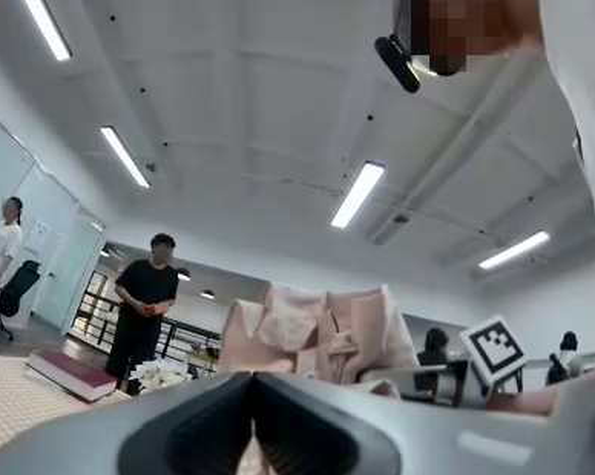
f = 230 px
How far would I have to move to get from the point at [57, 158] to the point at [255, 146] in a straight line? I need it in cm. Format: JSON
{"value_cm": 307.9}

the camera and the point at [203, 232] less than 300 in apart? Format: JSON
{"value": true}

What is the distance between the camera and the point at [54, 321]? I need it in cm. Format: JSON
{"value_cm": 244.3}

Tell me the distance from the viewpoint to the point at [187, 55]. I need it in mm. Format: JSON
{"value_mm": 2139}

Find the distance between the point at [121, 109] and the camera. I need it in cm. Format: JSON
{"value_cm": 252.4}

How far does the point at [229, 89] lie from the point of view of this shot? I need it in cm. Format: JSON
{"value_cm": 254.7}

